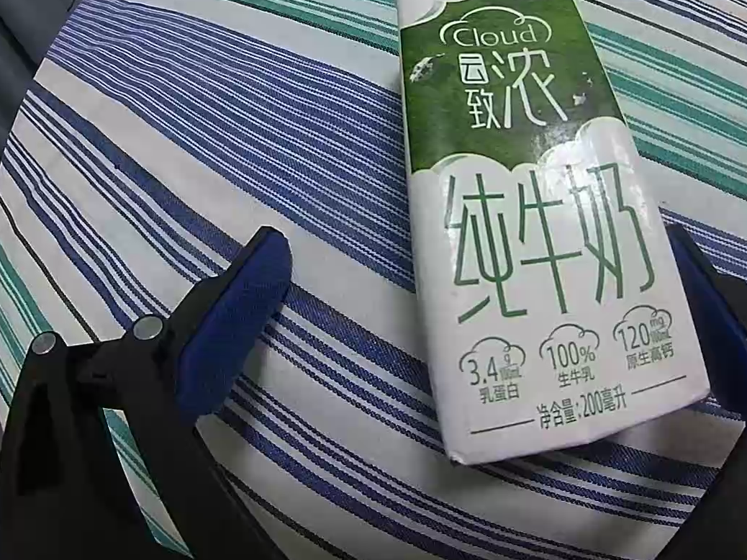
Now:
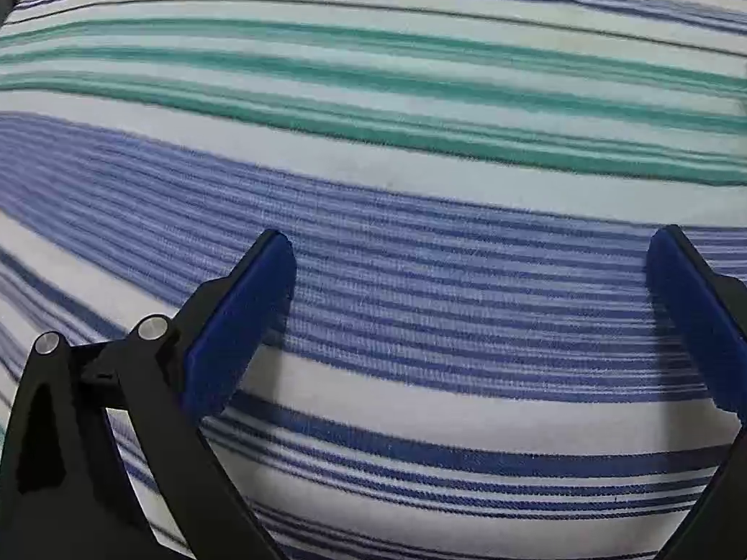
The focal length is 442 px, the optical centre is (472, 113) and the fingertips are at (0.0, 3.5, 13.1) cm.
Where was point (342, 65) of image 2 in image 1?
[618, 69]
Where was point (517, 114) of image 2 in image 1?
out of view
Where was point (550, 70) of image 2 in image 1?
out of view
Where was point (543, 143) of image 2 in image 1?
out of view
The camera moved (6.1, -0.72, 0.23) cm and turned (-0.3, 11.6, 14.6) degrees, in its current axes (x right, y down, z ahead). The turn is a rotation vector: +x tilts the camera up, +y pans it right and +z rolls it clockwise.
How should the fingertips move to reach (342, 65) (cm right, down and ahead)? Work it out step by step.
In image 1: (618, 69)
Lens distortion: small
Corrected for the turn = (618, 69) rotated by (0.3, -11.6, -14.6) degrees = (510, 46)
Parallax in x = 510 - 342 = 168 px
Pixels from centre = 510 - 472 = 38 px
Depth = (focal length × move right - pixels from centre × move ahead) / parallax = (442 × 6.1 - 38 × 0.23) / 168 = (2696.2 - 8.74) / 168 = 2687.46 / 168 = 16.0 cm
Right of the camera ≈ -4.9 cm
Down from the camera ≈ -1.8 cm
From the fingertips = (right, down, depth) - fingertips = (-4.9, -1.8, 16.0) - (0.0, 3.5, 13.1) = (-4.9, -5.3, 2.9) cm
Between the fingers? no
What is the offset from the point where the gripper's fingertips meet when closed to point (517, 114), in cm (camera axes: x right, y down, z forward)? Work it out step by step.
In image 1: out of view, so can't triangulate
Estimated depth ≈ 14.4 cm
Right of the camera = (x - centre x) × depth / focal length = (517 - 472) × 14.4 / 442 = 1.5 cm
Down from the camera = (y - centre y) × depth / focal length = (114 - 113) × 14.4 / 442 = 0.0 cm
From the fingertips = (right, down, depth) - fingertips = (1.5, 0.0, 14.4) - (0.0, 3.5, 13.1) = (1.5, -3.5, 1.3) cm
Between the fingers? no
